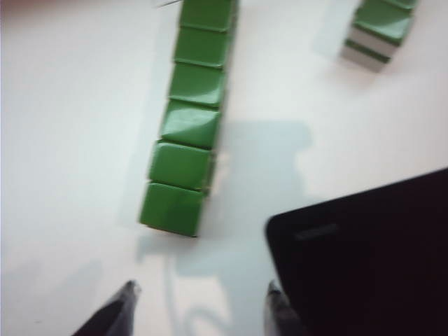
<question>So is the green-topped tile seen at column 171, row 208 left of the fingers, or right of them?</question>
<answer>Left.</answer>
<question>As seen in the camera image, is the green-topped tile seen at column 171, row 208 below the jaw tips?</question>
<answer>No.</answer>
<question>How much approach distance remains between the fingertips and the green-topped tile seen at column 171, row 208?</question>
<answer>12.4cm.</answer>
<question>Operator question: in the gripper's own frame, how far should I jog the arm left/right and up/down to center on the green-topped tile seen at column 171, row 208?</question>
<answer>Left 3.4cm and down 5.8cm.</answer>
